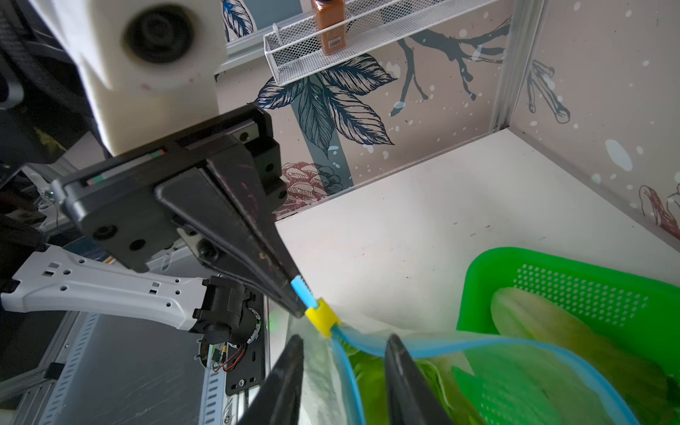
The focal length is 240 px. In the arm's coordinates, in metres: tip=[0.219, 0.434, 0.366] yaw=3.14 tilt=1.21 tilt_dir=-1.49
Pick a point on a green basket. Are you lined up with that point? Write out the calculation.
Green basket: at (622, 313)
Going straight down, the gripper lands at: (393, 416)
Gap right in the image ≈ 0.323 m
Gap up in the image ≈ 0.096 m
Image right, in the arm's axes = (cos(yaw), sin(yaw)) = (cos(3.14), sin(3.14)) = (-1.000, 0.002)
Image up, in the arm's axes = (-sin(yaw), cos(yaw)) = (-0.002, -1.000)
Move = gap right · image right + gap up · image up = 0.323 · (-1.000, 0.002) + 0.096 · (-0.002, -1.000) = (-0.323, -0.095) m
Goal = tip + move = (0.219, 0.434) + (-0.323, -0.095) = (-0.104, 0.339) m
Distance to move = √((-0.323)² + (-0.095)²) = 0.337 m
Lined up (within 0.02 m)? 0.337 ≥ 0.02, so no
